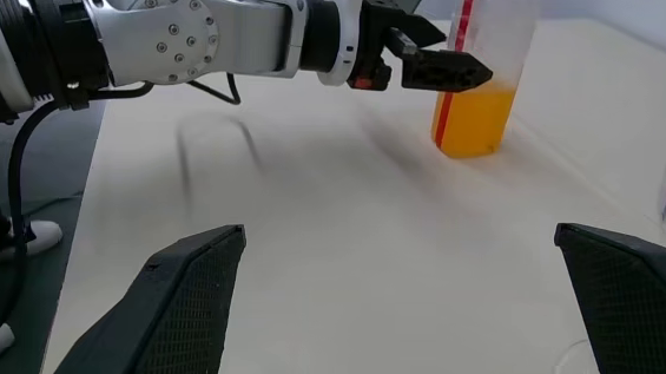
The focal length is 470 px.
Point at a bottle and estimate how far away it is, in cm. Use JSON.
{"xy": [498, 13], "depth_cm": 32.5}
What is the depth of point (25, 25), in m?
0.236
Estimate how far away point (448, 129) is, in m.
0.383
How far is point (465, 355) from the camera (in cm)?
24.3
